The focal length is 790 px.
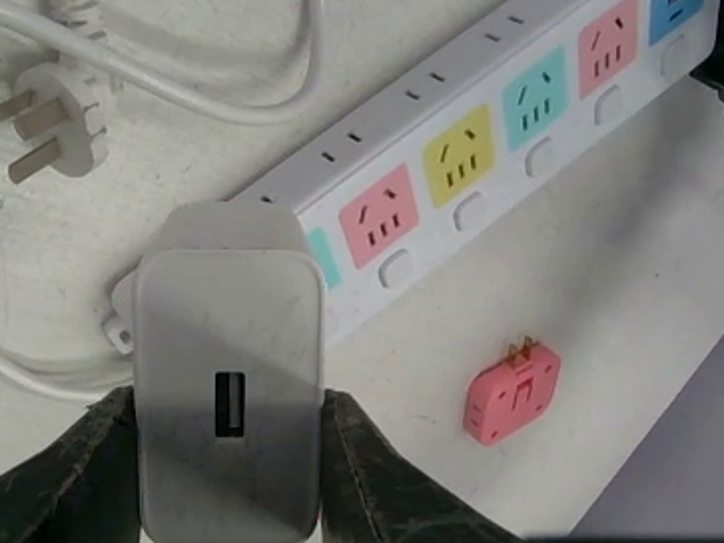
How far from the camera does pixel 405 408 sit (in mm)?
457

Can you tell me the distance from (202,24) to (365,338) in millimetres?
190

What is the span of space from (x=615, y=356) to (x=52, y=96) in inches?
19.13

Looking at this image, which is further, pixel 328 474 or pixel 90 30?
pixel 90 30

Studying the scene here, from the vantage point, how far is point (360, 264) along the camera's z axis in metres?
0.319

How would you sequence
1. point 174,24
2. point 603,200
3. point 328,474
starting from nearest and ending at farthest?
1. point 328,474
2. point 174,24
3. point 603,200

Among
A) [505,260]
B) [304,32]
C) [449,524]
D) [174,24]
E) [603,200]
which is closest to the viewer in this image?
[449,524]

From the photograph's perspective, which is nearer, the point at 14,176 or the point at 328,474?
the point at 328,474

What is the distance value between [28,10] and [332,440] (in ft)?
0.526

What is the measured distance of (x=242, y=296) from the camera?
12.5 centimetres

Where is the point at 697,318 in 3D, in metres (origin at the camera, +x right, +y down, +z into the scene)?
(0.267, 0.039, 0.663)

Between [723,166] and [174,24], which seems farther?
[723,166]

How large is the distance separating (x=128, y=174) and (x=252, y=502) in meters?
0.163

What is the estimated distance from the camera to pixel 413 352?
43.4 cm

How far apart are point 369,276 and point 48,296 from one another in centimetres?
12.9

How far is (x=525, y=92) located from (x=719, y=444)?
1.760ft

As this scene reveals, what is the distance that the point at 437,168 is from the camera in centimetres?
32.0

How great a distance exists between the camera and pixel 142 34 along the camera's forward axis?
0.803 ft

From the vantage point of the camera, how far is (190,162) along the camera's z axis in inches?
11.01

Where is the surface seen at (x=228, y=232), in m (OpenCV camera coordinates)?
(-0.023, -0.007, 0.136)

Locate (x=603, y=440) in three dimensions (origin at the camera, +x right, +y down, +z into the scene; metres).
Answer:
(0.202, 0.143, 0.682)

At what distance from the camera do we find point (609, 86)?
365 millimetres

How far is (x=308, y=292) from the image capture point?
127mm
